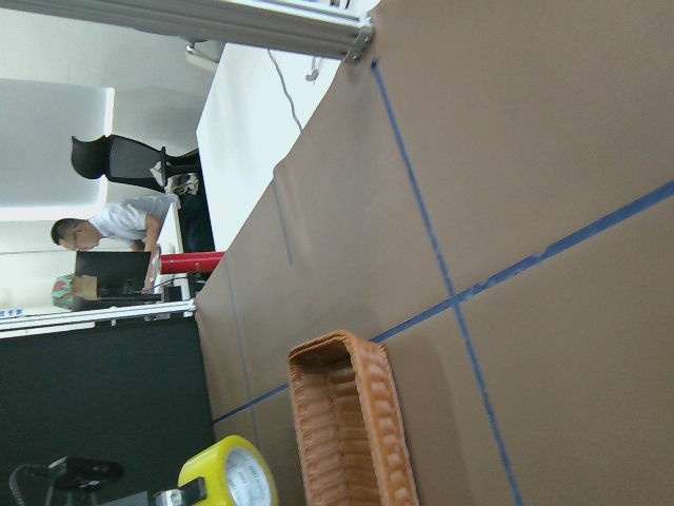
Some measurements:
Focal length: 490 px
between the point at (215, 423) and the point at (561, 401) which is further from camera
point at (215, 423)
Is the point at (253, 287) nearer the camera than the point at (138, 336) is?
Yes.
please estimate depth for the point at (169, 386)
(in inches) Just the number.
60.2
Which one is closer up, the point at (344, 76) or the point at (308, 130)?
point at (344, 76)
